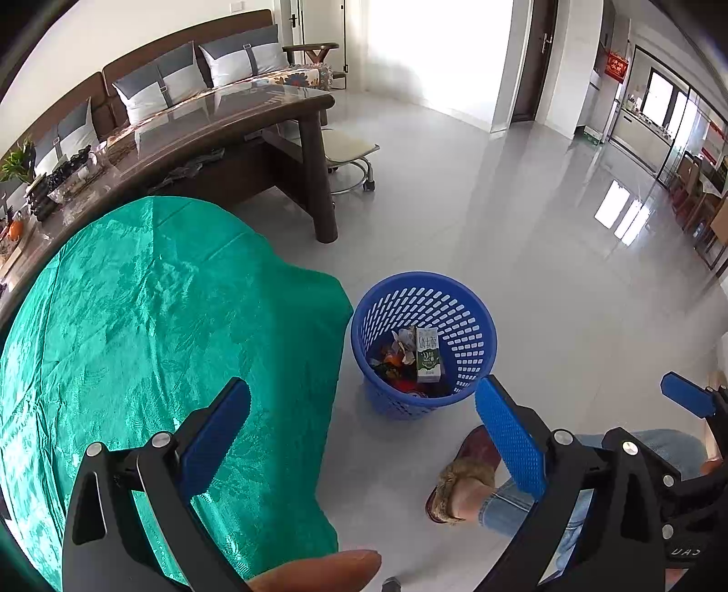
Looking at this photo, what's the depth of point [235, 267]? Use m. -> 0.255 metres.
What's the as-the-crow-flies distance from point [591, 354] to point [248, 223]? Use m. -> 1.340 metres.
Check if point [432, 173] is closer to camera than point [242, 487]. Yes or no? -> No.
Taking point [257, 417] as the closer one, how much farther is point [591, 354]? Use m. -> 0.529 metres.
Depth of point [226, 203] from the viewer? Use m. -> 0.863 metres.
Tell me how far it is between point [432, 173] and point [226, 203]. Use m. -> 0.944 metres.
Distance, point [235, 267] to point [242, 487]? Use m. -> 0.199 metres.
